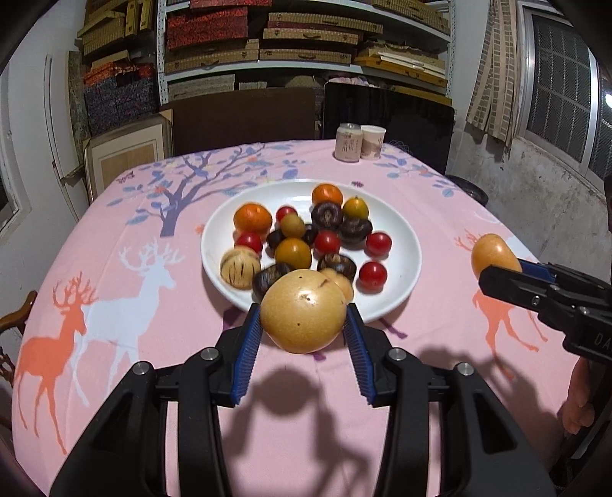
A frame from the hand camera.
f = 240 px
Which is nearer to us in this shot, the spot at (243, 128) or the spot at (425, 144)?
spot at (243, 128)
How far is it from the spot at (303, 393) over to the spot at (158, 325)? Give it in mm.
155
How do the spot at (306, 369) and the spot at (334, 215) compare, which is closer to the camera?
spot at (306, 369)
